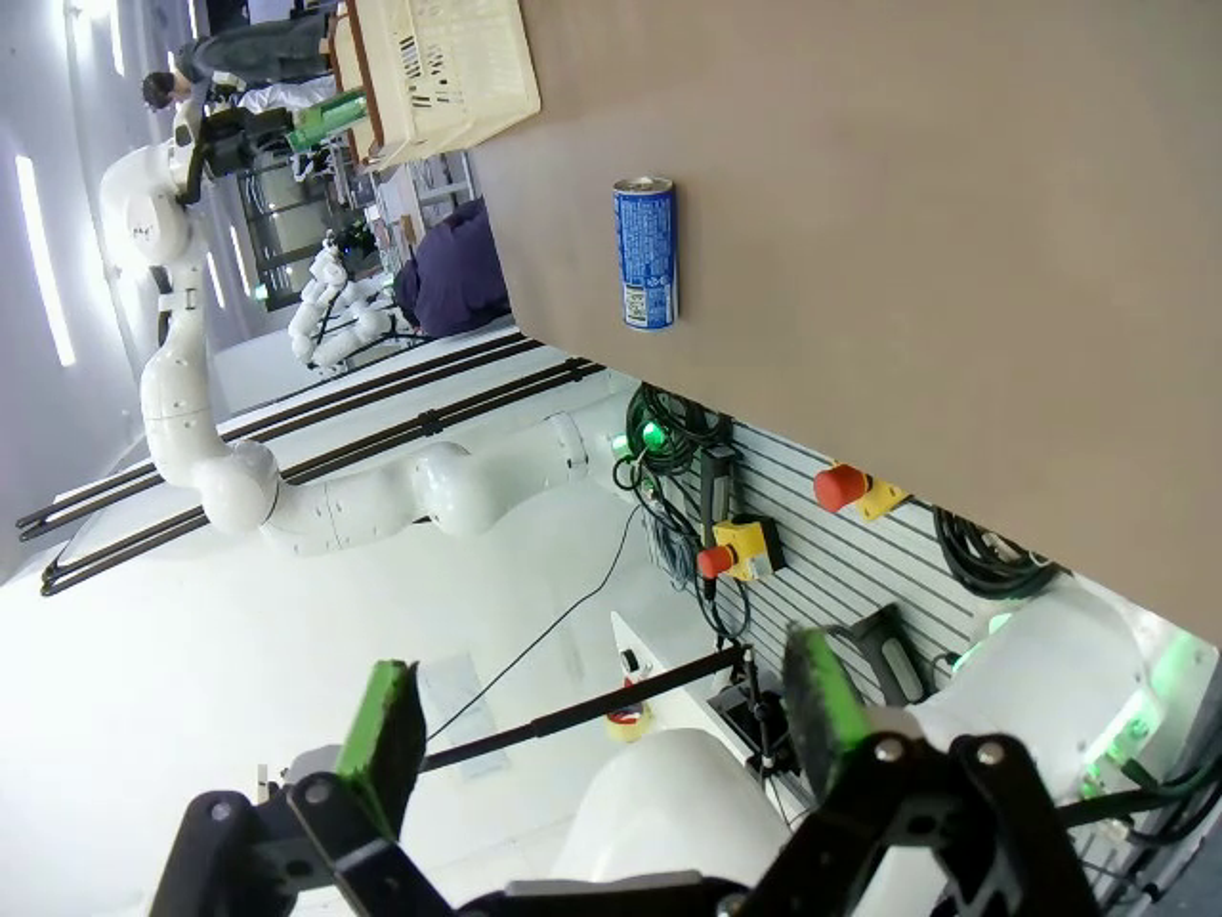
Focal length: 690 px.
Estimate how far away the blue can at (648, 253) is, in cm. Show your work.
True size: about 4.9 cm
Opposite edges: (618, 256), (674, 252)
Size in pixels = sqrt((674 - 618)^2 + (256 - 252)^2) = 56 px
Distance = focal length * true size / size in pixels = 690 * 4.9 / 56 = 60.4 cm
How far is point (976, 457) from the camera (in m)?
0.362
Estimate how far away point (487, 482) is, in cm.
100.1
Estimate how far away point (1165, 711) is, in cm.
36.7
